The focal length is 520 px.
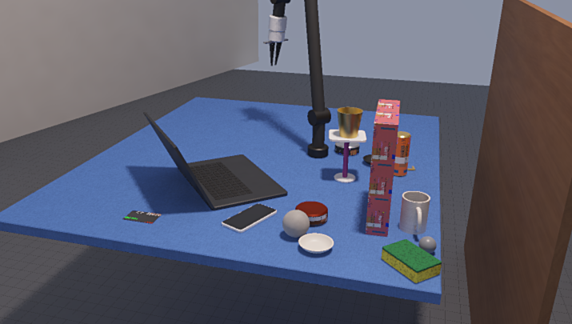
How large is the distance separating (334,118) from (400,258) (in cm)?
113.7

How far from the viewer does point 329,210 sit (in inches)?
55.36

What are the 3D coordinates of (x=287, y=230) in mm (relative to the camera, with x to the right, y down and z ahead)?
(4, 165, 1244)

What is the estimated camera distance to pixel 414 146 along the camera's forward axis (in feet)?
6.19

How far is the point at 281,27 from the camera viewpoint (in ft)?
6.06

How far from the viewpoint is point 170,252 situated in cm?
121.6

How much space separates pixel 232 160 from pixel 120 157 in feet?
1.27

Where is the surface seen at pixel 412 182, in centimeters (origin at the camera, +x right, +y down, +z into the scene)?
(38.5, 6.1, 159.3)

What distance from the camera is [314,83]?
1704 millimetres

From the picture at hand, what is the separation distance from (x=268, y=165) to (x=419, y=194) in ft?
1.83

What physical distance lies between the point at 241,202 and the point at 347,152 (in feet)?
1.20

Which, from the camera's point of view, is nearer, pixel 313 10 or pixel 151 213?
pixel 151 213

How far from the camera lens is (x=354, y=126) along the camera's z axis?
1501mm

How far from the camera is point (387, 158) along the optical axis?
120.6 centimetres

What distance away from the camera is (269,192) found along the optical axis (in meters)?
1.48

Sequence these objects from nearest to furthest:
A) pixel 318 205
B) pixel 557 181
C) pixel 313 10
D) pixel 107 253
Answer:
pixel 557 181 → pixel 318 205 → pixel 313 10 → pixel 107 253

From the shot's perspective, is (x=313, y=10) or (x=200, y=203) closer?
(x=200, y=203)
